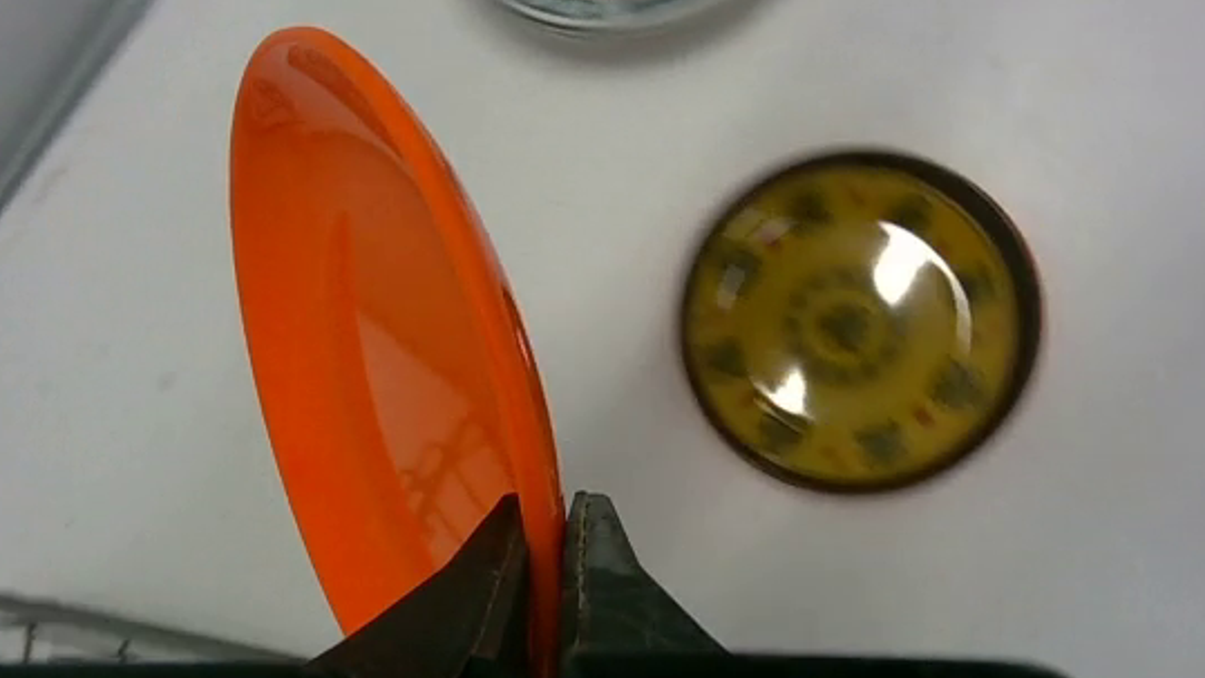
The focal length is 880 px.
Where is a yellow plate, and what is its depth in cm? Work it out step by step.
Pixel: (859, 334)
Opposite edges: (682, 321), (1038, 321)
Size in the image = 1038 - 682 = 356 px
True size: about 14.8 cm
Depth = focal length * true size / size in the image = 880 * 14.8 / 356 = 36.6 cm
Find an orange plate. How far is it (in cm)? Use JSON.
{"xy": [392, 363], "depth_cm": 19.7}
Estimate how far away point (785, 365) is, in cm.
38.7
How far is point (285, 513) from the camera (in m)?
0.447
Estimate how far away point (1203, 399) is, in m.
0.352
